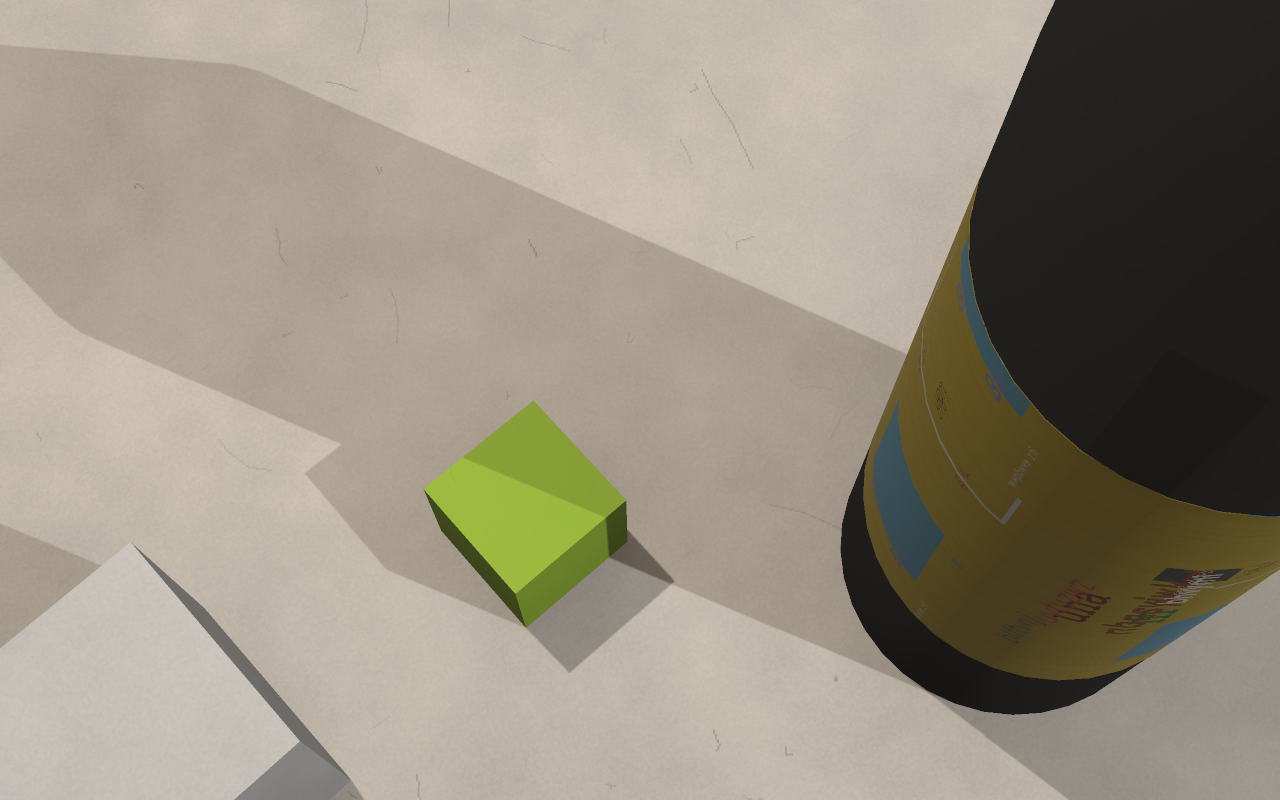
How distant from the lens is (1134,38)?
165mm

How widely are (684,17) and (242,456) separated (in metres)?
0.17

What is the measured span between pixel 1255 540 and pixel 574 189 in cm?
22.1

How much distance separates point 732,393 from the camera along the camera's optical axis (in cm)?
36.9

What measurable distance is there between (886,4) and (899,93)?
2.9cm

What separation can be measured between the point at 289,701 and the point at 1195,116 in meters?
0.25

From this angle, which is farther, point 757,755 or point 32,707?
point 757,755

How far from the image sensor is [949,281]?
0.23 meters

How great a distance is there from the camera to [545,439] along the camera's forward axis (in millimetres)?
331

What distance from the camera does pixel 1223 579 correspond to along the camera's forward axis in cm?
23.1

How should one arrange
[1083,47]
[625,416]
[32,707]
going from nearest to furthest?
[1083,47]
[32,707]
[625,416]

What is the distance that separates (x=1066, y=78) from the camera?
176 mm

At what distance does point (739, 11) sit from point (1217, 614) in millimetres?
201

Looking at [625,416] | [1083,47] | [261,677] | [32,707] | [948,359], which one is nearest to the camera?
[1083,47]

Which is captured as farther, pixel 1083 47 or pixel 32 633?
pixel 32 633

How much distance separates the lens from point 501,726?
33.8 cm

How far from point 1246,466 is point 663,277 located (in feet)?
0.69

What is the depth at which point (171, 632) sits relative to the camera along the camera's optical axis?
292 millimetres

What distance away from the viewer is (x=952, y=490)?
0.25m

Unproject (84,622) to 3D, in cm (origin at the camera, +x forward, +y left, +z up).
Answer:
(29.2, 10.9, -4.4)

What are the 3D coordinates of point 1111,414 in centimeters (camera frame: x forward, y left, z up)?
(19.1, -6.0, -0.2)

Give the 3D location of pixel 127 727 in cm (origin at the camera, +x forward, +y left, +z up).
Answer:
(28.5, 9.8, -6.3)

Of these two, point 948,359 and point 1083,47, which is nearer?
point 1083,47
